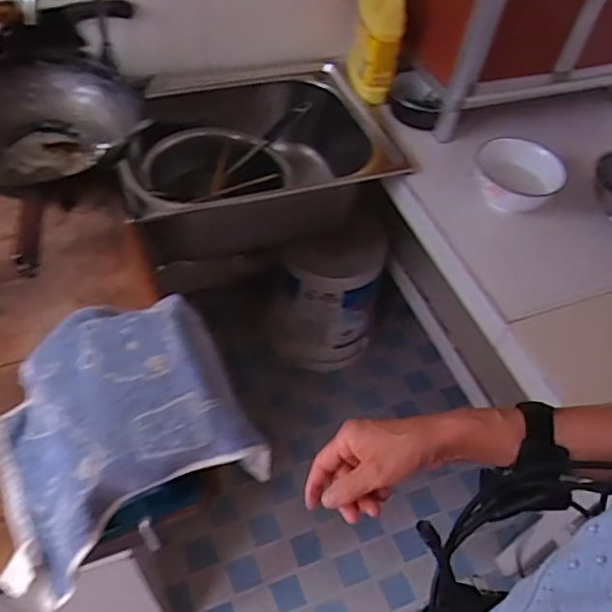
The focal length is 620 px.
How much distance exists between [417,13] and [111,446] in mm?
977

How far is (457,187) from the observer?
109.1 centimetres

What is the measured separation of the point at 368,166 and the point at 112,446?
0.726 meters

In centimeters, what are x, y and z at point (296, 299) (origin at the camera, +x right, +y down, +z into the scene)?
(-2.1, -1.5, 143.6)

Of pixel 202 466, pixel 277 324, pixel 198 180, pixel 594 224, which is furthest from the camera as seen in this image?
pixel 277 324

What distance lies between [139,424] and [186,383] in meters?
0.063

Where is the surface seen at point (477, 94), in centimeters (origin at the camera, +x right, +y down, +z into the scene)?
(32.2, -39.8, 115.4)

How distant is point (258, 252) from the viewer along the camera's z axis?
126.8cm

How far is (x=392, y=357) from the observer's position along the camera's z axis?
1630 millimetres

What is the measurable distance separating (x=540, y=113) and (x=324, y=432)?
871mm

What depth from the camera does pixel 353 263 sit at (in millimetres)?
1407

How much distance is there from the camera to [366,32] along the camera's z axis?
1.127 metres

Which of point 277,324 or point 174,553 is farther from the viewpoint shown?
point 277,324

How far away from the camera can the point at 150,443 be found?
0.597 m

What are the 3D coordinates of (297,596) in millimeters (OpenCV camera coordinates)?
(-17, 616, 1307)

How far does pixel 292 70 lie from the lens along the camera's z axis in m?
1.326

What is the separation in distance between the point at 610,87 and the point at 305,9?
2.162 feet

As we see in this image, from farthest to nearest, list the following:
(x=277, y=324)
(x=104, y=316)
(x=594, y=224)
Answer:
(x=277, y=324), (x=594, y=224), (x=104, y=316)

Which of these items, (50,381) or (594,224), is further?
(594,224)

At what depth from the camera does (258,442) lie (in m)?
0.643

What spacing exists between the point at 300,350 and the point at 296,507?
1.280 ft

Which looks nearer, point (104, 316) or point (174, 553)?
point (104, 316)

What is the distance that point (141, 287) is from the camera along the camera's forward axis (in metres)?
0.920
